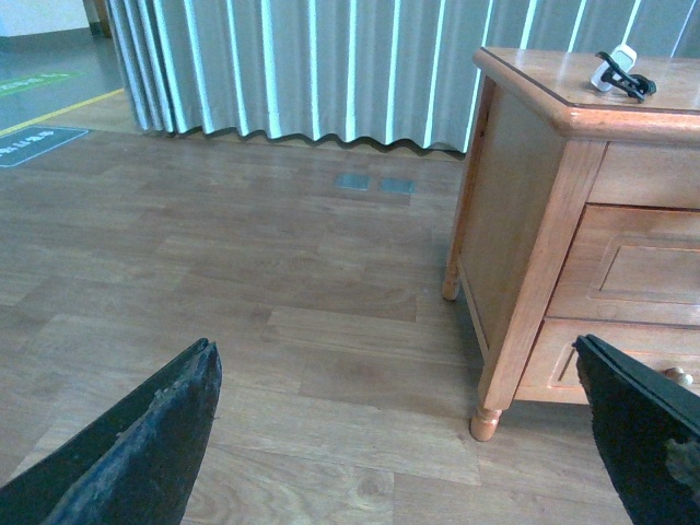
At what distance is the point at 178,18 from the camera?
1688 millimetres

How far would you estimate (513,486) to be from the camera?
62.1cm

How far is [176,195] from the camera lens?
55.89 inches

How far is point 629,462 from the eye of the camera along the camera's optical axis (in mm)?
82

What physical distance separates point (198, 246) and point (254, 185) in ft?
1.422

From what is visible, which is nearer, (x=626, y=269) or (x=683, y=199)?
(x=683, y=199)

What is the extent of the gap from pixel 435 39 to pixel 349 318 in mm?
1298

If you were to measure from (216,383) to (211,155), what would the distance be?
1782mm

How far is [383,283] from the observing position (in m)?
1.047

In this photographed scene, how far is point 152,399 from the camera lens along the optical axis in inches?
2.95

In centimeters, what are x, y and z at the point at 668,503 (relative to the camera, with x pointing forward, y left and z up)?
(7.4, -5.5, -4.0)

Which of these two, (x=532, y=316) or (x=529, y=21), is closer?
(x=532, y=316)

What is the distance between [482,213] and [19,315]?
3.093 feet

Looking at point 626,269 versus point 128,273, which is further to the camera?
point 128,273

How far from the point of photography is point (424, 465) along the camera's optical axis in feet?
2.117

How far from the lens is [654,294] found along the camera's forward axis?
1.625 ft

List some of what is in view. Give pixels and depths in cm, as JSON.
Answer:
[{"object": "floor", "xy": [275, 275], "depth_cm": 106.0}]

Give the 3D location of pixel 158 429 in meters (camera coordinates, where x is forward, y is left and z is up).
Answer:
(0.072, 0.032, -0.027)
